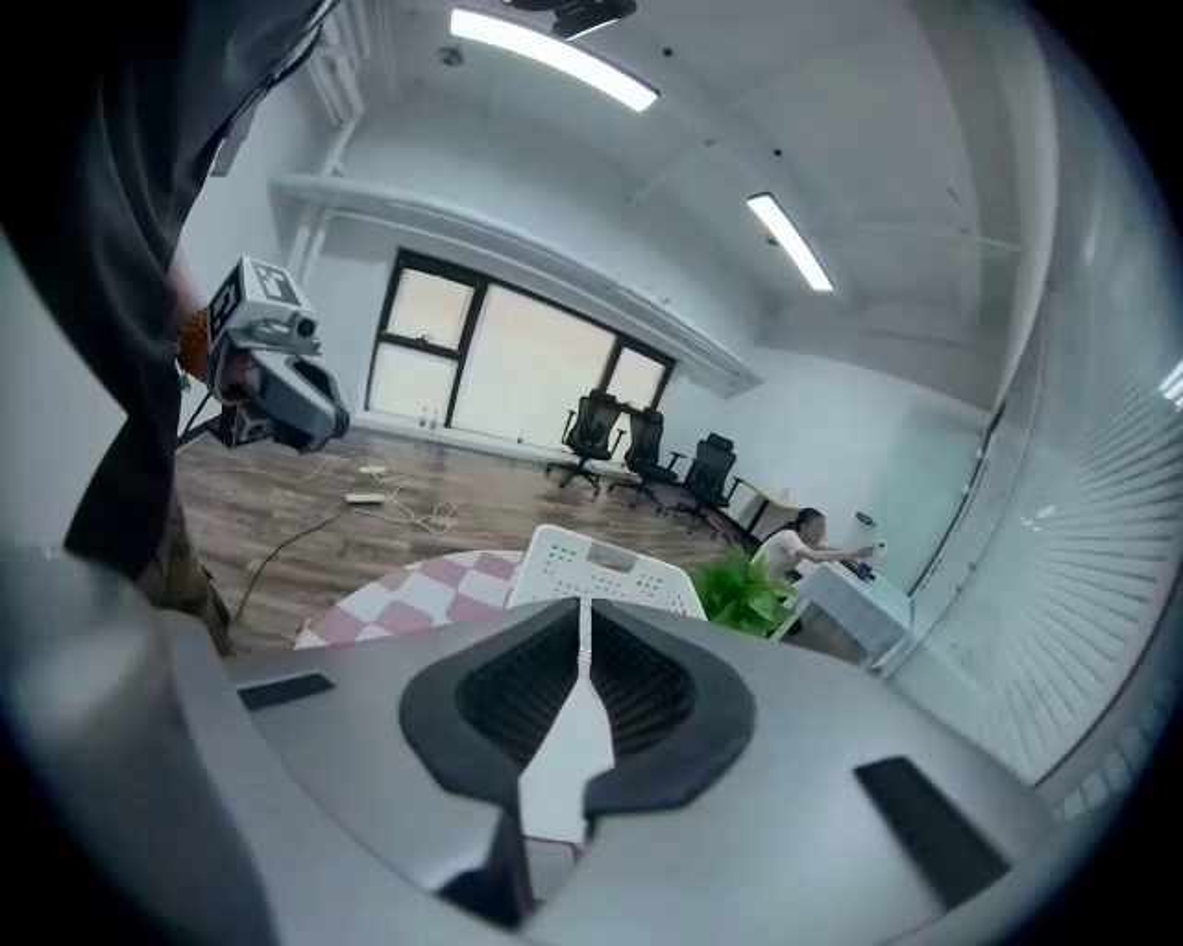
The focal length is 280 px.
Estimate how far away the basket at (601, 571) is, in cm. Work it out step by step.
Real size ≈ 27.0 cm
Edges: (520, 565), (688, 576)
Apparent size = √((688 − 520)² + (576 − 565)²) = 168 px
Depth = focal length × real size / apparent size = 280 × 27.0 / 168 = 45.0 cm
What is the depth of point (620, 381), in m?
3.622
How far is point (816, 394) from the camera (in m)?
2.811
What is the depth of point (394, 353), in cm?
250.3
